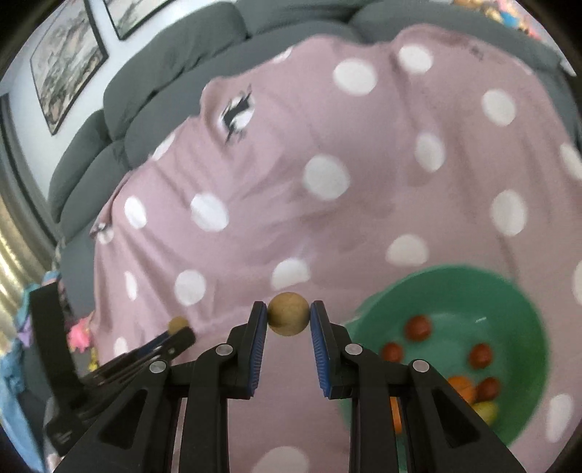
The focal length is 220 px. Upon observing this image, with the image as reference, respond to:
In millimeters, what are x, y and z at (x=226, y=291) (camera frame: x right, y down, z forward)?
(-116, 77, 398)

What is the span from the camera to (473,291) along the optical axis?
0.594 ft

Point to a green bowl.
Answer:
(509,291)

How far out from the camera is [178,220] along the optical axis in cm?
37.5

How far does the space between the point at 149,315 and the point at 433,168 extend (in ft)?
2.053

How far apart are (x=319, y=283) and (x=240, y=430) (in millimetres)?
243

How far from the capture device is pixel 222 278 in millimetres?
413

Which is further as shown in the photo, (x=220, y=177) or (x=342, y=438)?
(x=220, y=177)

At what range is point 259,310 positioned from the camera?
0.359ft

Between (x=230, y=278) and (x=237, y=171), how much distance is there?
0.647 feet

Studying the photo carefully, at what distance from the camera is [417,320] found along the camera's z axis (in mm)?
217

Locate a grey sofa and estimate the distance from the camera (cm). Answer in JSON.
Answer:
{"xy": [164, 80], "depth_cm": 40.8}

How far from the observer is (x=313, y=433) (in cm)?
18.5

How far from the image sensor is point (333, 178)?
0.323 meters

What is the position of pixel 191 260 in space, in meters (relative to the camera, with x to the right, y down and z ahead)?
(-0.193, 0.021, 0.411)

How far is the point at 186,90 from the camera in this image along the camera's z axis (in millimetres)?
411

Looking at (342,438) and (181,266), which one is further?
(181,266)

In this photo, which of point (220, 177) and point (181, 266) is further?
point (181, 266)

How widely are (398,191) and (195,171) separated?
1.127ft
